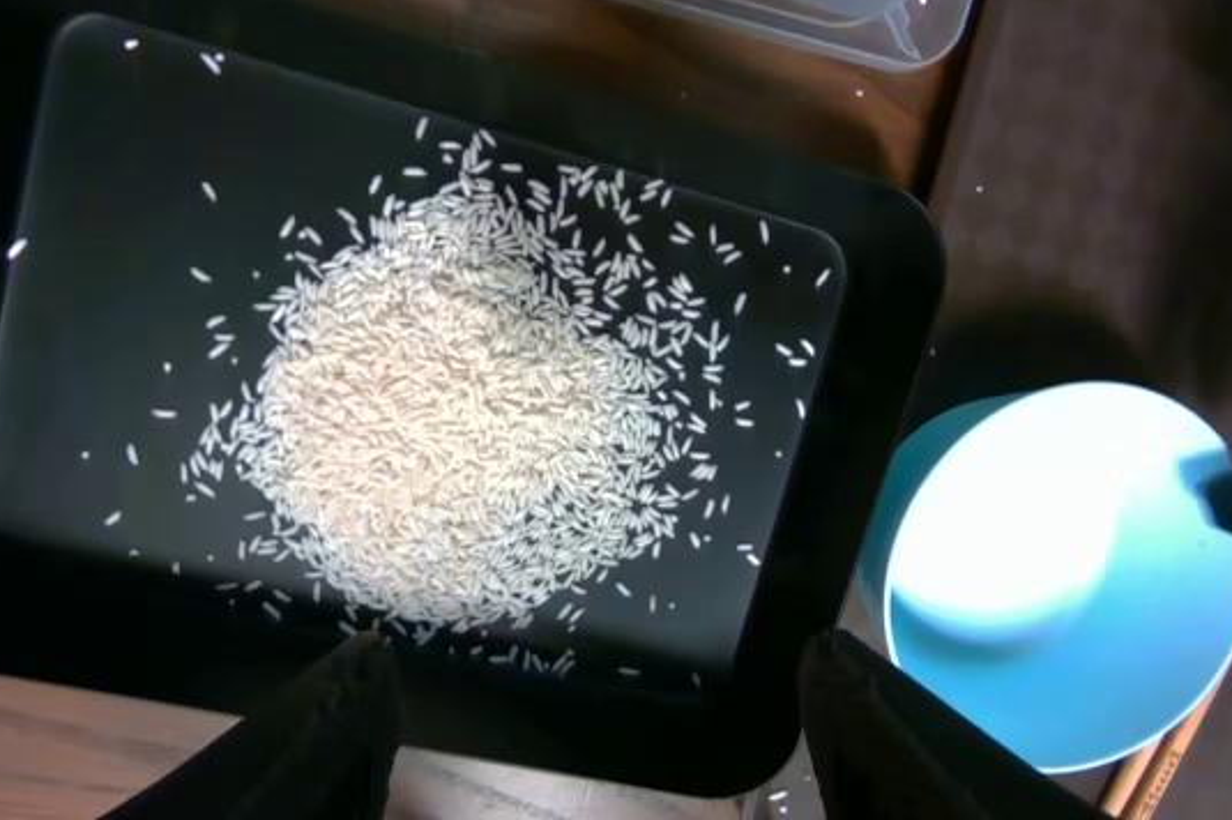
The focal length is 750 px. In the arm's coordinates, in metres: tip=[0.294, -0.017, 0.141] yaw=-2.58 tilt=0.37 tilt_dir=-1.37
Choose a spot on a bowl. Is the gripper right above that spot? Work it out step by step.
Bowl: at (1058, 579)
Going straight down, the gripper lands at: (530, 459)
Error right in the image ≈ 0.189 m
Error up in the image ≈ -0.046 m
Image right, in the arm's axes = (cos(yaw), sin(yaw)) = (cos(-2.58), sin(-2.58)) = (-0.846, -0.533)
Image up, in the arm's axes = (-sin(yaw), cos(yaw)) = (0.533, -0.846)
Move = error right × image right + error up × image up = 0.189 × (-0.846, -0.533) + (-0.046) × (0.533, -0.846) = (-0.184, -0.062) m
Target = tip + move = (0.294, -0.017) + (-0.184, -0.062) = (0.110, -0.079) m
Length of the move = √((-0.184)² + (-0.062)²) = 0.194 m
Lined up (within 0.02 m)? 0.194 ≥ 0.02, so no
